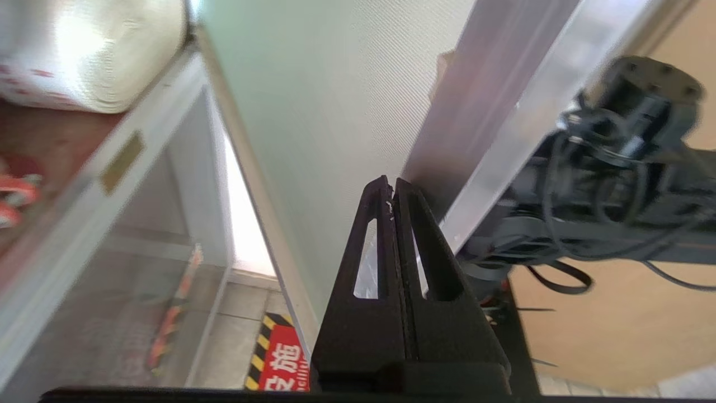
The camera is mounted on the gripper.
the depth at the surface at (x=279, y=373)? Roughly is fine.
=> 1413 millimetres
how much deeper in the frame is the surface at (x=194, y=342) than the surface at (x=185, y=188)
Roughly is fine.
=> 308 millimetres
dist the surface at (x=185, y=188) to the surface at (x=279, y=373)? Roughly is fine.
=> 988 millimetres
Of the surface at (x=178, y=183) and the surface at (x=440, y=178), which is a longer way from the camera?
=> The surface at (x=178, y=183)
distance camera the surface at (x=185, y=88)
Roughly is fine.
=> 613 millimetres
